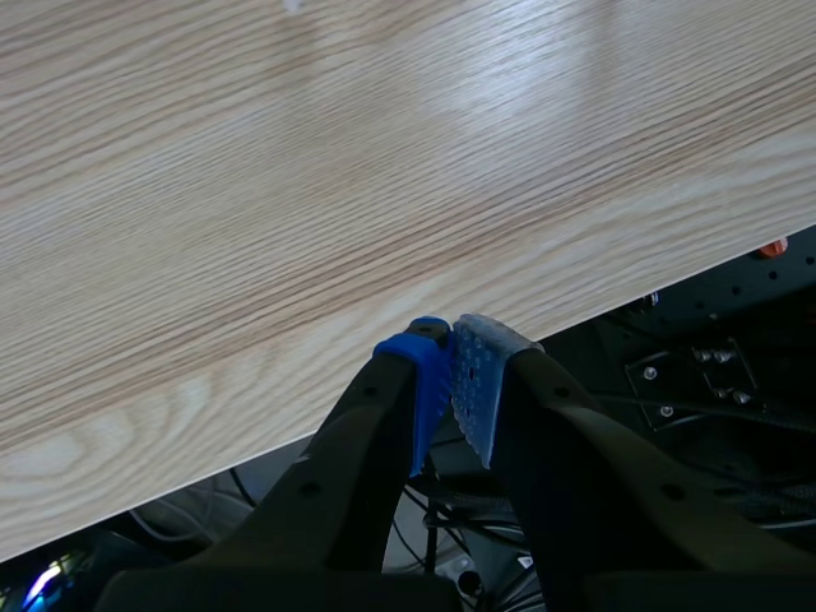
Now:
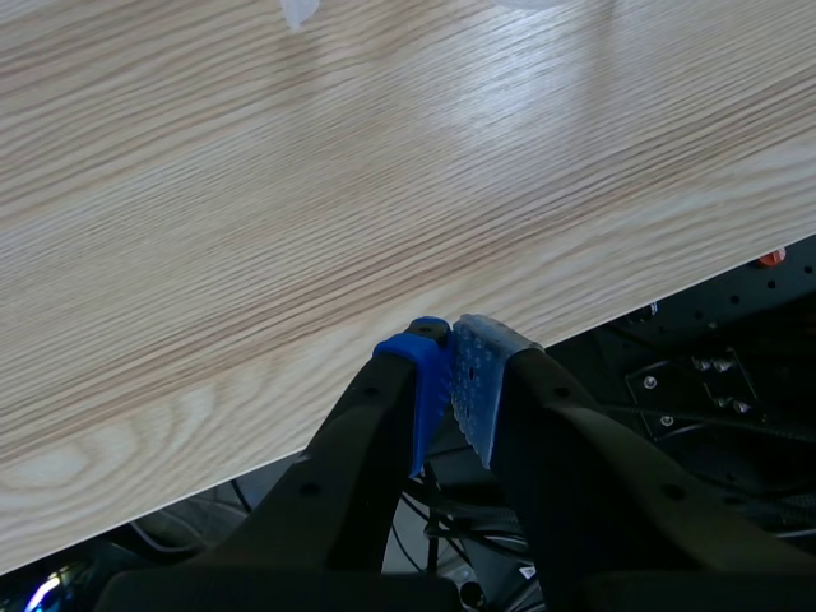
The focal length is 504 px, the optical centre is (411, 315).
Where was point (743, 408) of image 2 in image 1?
[744, 399]
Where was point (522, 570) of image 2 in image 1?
[520, 560]
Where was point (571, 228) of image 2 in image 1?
[573, 216]
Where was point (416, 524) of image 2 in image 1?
[415, 514]
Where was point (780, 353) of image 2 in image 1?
[781, 344]
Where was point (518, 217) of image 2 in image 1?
[519, 204]
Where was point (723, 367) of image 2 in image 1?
[724, 358]
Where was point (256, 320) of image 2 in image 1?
[254, 308]
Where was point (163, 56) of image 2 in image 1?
[158, 39]
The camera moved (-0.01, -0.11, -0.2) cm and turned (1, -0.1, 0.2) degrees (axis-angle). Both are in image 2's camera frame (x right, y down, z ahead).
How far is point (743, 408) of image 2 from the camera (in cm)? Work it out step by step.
Match in image 1: (744, 399)
Lens distortion: small
Without the rotation = (744, 399) rotated by (-1, 0.1, -0.2) degrees = (747, 407)
Parallax in x = 747 - 743 = 4 px, too small to triangulate
Depth ≈ 33.6 cm
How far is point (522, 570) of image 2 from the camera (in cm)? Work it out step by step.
Match in image 1: (520, 560)
Lens distortion: small
Without the rotation = (520, 560) rotated by (-1, 0.1, -0.2) degrees = (523, 571)
Parallax in x = 523 - 522 = 1 px, too small to triangulate
Depth ≈ 38.4 cm
